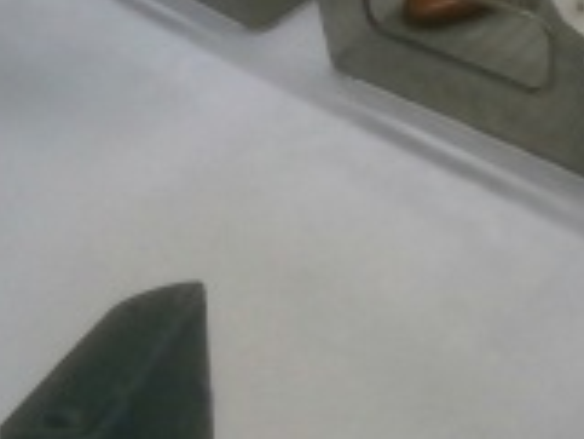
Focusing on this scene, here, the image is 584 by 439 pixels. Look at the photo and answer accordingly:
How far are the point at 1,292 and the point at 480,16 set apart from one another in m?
0.233

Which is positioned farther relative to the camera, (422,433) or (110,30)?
(110,30)

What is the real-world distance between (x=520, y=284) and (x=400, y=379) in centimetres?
5.3

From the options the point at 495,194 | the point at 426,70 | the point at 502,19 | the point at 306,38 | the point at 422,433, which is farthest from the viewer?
the point at 306,38

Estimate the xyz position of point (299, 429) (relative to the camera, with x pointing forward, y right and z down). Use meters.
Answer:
(0.238, 0.003, 0.064)

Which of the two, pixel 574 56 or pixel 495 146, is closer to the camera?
pixel 574 56

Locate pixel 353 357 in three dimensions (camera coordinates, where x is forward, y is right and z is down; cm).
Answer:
(25.2, 2.0, 4.5)

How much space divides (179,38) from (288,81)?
72 mm

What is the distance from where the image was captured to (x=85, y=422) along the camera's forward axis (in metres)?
0.069

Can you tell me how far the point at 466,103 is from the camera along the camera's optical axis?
30.3 cm

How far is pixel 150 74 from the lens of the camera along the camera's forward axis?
385 millimetres

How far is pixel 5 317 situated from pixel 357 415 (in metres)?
0.139

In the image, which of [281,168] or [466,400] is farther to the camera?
[281,168]

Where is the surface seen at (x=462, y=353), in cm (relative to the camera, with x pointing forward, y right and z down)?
(24.4, 5.4, 4.3)

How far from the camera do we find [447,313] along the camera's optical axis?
255 mm

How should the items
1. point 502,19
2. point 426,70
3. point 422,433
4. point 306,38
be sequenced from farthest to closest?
point 306,38
point 502,19
point 426,70
point 422,433

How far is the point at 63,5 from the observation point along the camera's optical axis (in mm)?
445

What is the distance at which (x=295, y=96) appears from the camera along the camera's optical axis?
1.153 feet

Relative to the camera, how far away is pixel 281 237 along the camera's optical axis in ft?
0.969

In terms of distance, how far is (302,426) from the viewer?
23.9 centimetres

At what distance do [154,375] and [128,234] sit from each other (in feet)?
0.787

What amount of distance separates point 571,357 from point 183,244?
0.148m

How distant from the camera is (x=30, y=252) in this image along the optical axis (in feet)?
1.046
